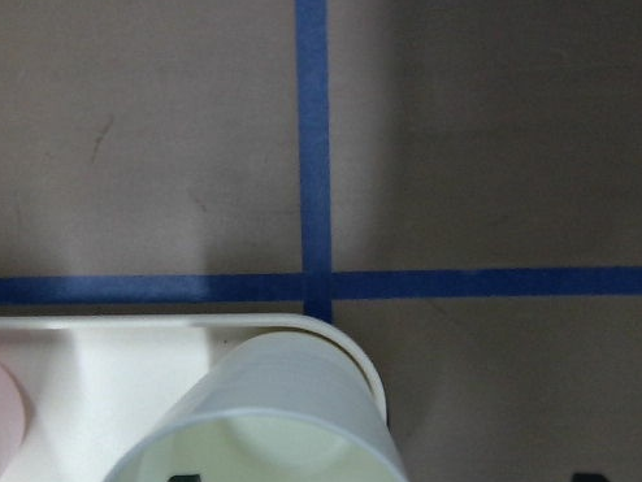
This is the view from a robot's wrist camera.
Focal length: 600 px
the depth at the spot at <269, 26>? 0.193 meters
distance from camera to the spot at <57, 0>? 0.194 meters
depth of the cream tray @ <121, 347> relative to the spot at <372, 447>, how much more 0.077 meters
Can you tell how far the pale green cup @ <277, 477> is from the camera? 0.216 meters
How far does the spot at <33, 63> lie from the point of view of this shot? 0.197 meters
Estimate how far from the lens the spot at <385, 264> is. 0.205 meters
does the spot at <166, 50> sit further than 0.3 meters away from the lens no
